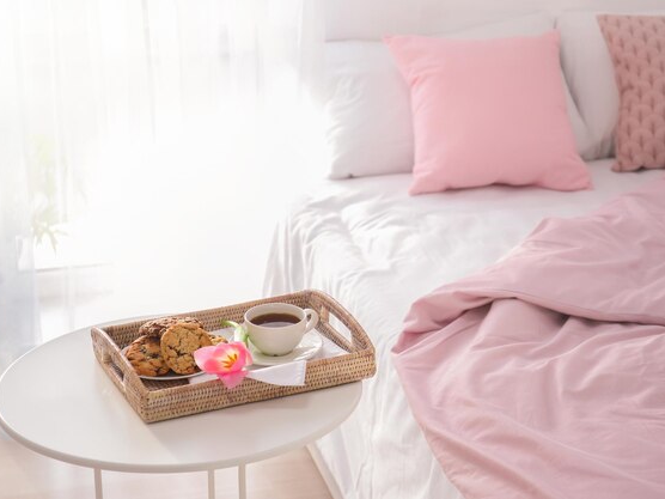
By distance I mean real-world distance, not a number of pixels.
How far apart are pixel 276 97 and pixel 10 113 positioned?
659 millimetres

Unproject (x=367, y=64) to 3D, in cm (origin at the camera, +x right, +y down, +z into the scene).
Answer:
(9, -46, 261)

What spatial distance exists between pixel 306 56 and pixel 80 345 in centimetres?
123

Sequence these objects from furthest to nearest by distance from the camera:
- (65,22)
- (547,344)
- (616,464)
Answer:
(65,22) > (547,344) > (616,464)

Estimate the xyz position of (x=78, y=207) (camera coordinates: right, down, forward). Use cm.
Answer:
(-63, -10, 262)

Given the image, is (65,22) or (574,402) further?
(65,22)

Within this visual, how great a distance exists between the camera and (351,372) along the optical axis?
1.51 meters

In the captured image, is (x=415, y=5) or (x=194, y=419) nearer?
(x=194, y=419)

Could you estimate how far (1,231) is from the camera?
2499 mm

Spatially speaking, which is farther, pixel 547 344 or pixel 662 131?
pixel 662 131

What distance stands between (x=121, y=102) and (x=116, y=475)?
91cm

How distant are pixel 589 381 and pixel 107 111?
155cm

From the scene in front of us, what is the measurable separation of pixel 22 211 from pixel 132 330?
3.28ft

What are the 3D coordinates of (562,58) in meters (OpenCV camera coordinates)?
(0.60, -0.49, 2.72)

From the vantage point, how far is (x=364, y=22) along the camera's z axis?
9.03 ft

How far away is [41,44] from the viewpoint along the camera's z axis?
97.3 inches

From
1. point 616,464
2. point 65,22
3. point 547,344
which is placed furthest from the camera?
point 65,22

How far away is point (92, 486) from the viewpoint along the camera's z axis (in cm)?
224

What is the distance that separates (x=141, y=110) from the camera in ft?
8.57

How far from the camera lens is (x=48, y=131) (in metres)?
2.53

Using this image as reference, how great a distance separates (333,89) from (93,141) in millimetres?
604

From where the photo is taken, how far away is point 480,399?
145cm

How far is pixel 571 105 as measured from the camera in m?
2.64
